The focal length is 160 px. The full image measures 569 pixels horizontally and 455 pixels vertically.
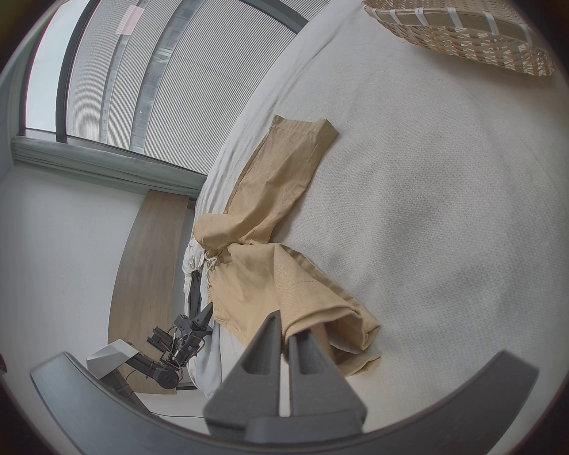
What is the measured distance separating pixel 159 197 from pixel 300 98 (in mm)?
1429

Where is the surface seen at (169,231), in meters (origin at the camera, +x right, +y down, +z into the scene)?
(-0.885, 0.028, 1.053)

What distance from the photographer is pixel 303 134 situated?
0.792ft

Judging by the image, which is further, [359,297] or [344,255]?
[344,255]

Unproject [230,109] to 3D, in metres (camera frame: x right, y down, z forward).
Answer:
(-0.382, -0.846, 0.944)

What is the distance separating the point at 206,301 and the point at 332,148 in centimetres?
50.8

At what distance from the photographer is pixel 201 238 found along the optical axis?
35.9 cm

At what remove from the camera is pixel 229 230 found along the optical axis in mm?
260

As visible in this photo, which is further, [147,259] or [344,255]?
[147,259]

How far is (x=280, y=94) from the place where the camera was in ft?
1.229

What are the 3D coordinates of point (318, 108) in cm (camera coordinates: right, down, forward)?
(5.6, -19.8, 22.4)

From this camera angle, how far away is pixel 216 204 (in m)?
0.617

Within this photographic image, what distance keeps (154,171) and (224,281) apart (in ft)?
4.204

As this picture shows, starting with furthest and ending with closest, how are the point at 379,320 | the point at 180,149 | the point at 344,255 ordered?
the point at 180,149 → the point at 344,255 → the point at 379,320

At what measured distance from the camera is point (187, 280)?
2.004 feet

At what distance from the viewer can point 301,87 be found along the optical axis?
28.7 centimetres

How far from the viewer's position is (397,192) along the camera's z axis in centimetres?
11.2

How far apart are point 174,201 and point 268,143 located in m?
1.280

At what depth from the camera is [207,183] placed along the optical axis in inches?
42.60

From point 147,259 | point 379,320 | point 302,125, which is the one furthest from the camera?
point 147,259

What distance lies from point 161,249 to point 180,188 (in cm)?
57.7

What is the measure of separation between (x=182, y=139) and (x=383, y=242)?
145.0cm

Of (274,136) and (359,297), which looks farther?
(274,136)
